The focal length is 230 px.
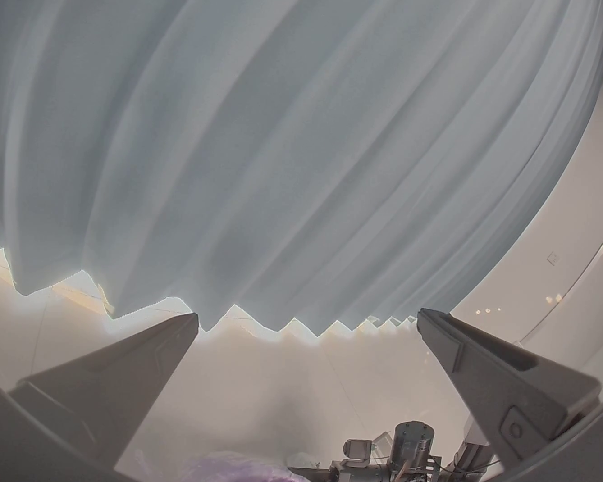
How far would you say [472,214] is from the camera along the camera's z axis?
72.6 centimetres

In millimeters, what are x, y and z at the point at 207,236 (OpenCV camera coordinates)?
(-193, -5, 464)

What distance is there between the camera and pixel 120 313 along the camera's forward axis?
411mm

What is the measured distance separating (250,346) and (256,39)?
69.0 centimetres

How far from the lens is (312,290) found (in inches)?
24.20

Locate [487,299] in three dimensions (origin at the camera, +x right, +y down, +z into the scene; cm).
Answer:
(146.0, 51.7, 155.8)

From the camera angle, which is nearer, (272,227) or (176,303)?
(272,227)

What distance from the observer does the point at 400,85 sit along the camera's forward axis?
0.298 meters

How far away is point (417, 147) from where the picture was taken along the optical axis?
0.439 m

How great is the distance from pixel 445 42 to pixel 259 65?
311 mm

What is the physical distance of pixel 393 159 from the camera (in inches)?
18.00

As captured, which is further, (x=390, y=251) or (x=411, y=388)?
(x=411, y=388)

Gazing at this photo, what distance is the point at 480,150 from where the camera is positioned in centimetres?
49.2

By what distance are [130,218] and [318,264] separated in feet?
1.364

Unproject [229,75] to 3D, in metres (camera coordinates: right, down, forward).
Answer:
(-0.081, -0.180, 0.210)

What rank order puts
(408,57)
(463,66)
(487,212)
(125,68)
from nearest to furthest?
(125,68), (408,57), (463,66), (487,212)

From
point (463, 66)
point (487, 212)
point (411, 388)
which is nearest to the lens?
point (463, 66)

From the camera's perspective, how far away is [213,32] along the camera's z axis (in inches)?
7.82

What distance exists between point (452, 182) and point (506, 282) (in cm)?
157.4

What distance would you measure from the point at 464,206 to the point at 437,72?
485 millimetres

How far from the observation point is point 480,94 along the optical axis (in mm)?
374

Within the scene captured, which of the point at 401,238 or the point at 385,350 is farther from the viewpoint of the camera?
the point at 385,350

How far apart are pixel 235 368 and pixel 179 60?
0.650 meters
